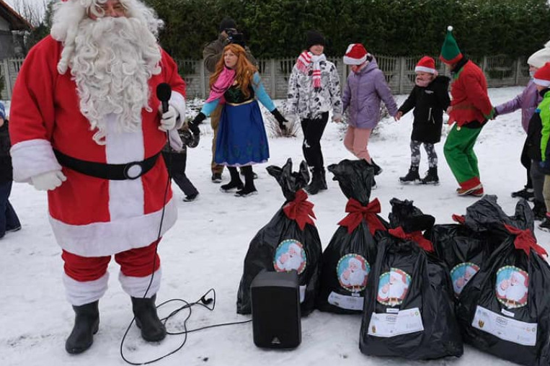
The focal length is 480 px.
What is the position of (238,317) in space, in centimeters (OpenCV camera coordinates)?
(-24, 88, 317)

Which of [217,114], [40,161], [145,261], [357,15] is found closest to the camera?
[40,161]

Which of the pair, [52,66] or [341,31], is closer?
[52,66]

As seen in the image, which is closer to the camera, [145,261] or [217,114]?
[145,261]

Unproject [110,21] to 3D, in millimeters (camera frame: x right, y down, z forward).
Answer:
(-842, -828, 2465)

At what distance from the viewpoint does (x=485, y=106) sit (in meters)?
5.24

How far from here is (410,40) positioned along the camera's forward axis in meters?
14.0

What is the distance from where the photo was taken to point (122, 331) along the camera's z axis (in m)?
3.07

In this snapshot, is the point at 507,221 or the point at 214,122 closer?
the point at 507,221

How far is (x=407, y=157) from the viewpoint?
302 inches

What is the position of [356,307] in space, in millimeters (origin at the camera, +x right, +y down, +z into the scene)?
(513, 781, 3002)

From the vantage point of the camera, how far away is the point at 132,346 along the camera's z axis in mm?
2913

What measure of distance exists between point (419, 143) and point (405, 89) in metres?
8.74

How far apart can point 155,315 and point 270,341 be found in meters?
0.75

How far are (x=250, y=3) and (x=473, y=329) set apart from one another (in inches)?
491

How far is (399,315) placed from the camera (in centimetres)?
252

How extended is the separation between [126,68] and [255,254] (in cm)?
137

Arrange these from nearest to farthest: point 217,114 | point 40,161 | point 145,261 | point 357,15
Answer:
point 40,161
point 145,261
point 217,114
point 357,15

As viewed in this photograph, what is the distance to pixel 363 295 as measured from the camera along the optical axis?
297cm

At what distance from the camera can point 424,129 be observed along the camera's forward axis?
19.9ft

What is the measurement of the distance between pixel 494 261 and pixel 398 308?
62 centimetres

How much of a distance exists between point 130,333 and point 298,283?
1.14m

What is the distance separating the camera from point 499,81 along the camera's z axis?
1519 cm
